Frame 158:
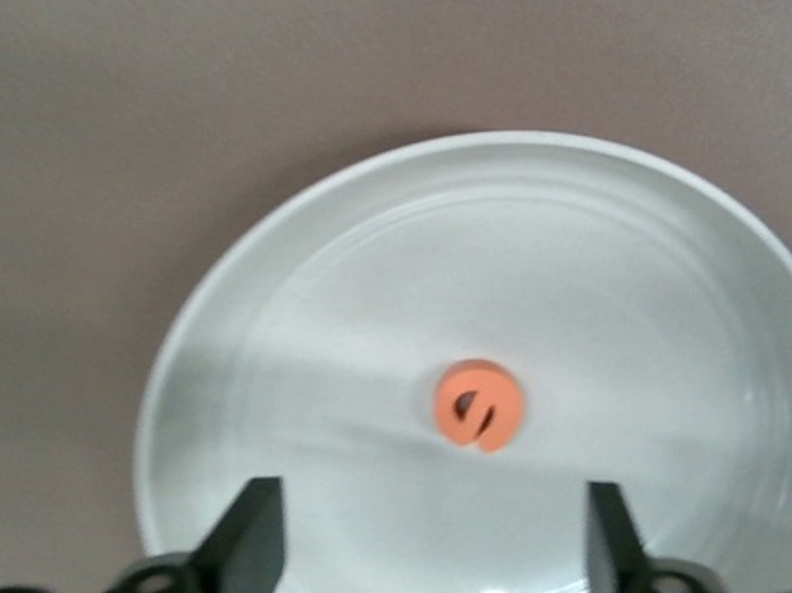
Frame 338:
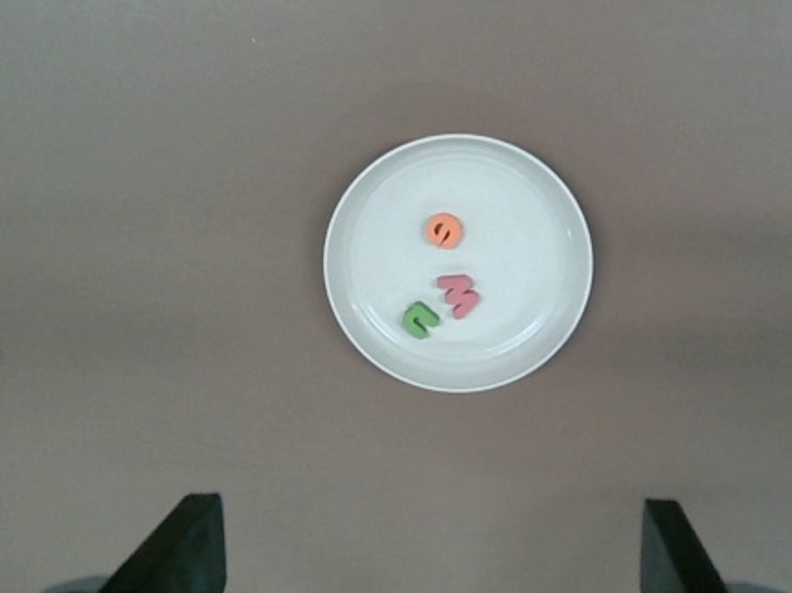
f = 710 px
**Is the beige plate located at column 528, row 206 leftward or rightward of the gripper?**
right

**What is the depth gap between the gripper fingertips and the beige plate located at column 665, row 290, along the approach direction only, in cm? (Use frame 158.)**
4.5

